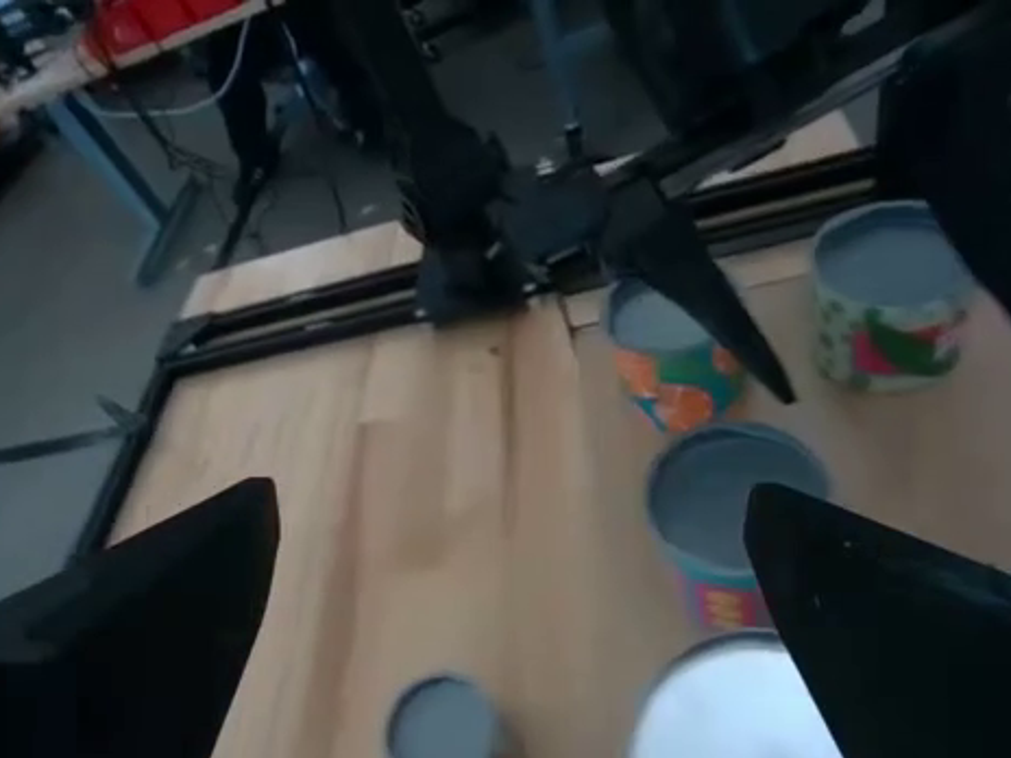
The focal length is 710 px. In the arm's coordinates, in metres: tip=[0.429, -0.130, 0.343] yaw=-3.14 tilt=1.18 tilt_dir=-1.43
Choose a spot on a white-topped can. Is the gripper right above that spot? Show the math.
White-topped can: at (746, 708)
Going straight down, the gripper lands at: (638, 750)
Error right in the picture ≈ 0.028 m
Error up in the picture ≈ 0.006 m
Picture right, in the arm's axes = (cos(yaw), sin(yaw)) = (cos(-3.14), sin(-3.14)) = (-1.000, -0.002)
Picture up, in the arm's axes = (-sin(yaw), cos(yaw)) = (0.002, -1.000)
Move = error right · picture right + error up · picture up = 0.028 · (-1.000, -0.002) + 0.006 · (0.002, -1.000) = (-0.028, -0.006) m
New position = tip + move = (0.429, -0.130) + (-0.028, -0.006) = (0.401, -0.136) m
Length of the move = √((-0.028)² + (-0.006)²) = 0.029 m
Lined up (within 0.02 m)? 0.029 ≥ 0.02, so no
